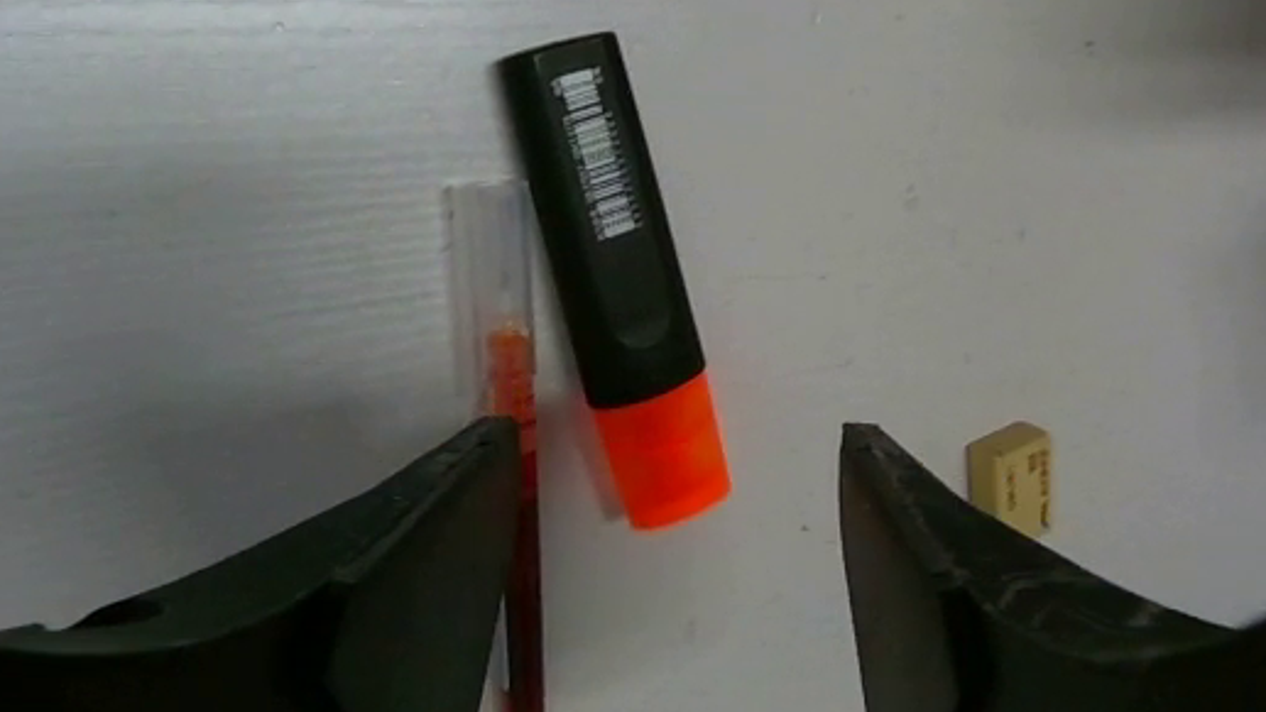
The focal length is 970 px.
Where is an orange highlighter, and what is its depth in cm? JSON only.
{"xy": [566, 91], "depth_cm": 18.2}
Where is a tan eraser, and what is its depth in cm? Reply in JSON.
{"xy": [1007, 461], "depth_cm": 26.9}
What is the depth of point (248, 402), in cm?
17.9
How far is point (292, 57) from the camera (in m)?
0.168
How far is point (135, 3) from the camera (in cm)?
15.5
